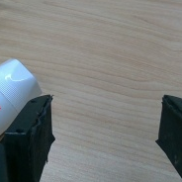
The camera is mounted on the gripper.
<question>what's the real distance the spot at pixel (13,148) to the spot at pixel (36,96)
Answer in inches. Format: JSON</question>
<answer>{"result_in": 3.7}</answer>
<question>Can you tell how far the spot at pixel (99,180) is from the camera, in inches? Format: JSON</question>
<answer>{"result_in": 5.5}</answer>
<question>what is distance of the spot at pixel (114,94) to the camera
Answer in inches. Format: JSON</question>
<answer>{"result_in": 7.2}</answer>
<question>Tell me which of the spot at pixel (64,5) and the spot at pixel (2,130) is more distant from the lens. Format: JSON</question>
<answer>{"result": "spot at pixel (64,5)"}</answer>
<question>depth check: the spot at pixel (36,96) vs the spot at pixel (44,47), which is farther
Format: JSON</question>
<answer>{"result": "spot at pixel (44,47)"}</answer>
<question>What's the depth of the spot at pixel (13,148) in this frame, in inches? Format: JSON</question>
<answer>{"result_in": 2.7}</answer>
